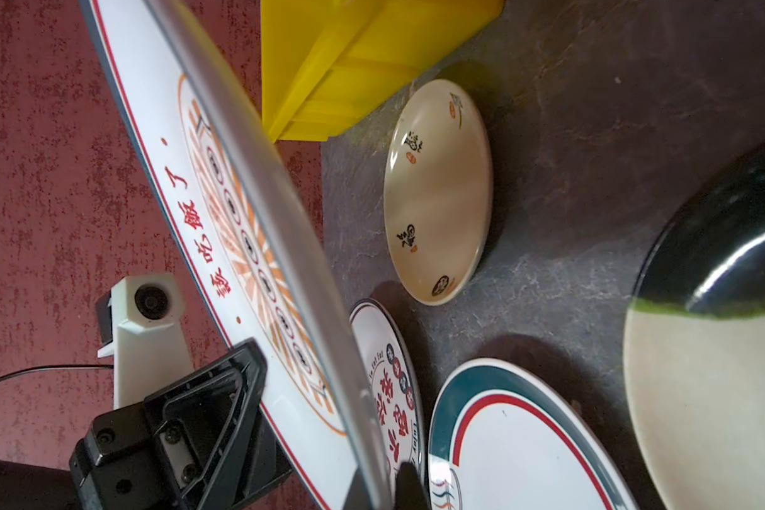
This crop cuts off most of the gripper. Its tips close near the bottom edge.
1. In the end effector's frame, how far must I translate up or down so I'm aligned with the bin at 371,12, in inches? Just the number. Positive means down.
-3.6
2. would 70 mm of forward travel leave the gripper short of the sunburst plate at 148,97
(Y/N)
Y.
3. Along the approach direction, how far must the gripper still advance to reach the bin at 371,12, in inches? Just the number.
7.8
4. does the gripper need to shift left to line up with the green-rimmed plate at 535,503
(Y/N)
N.
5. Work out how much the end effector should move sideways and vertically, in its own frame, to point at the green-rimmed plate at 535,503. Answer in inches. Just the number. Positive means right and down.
(3.4, 5.3)
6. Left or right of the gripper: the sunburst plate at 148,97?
left
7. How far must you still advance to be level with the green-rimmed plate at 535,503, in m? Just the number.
0.086
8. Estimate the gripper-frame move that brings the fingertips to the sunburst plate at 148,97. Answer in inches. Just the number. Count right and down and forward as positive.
(-3.0, -2.6, 3.6)
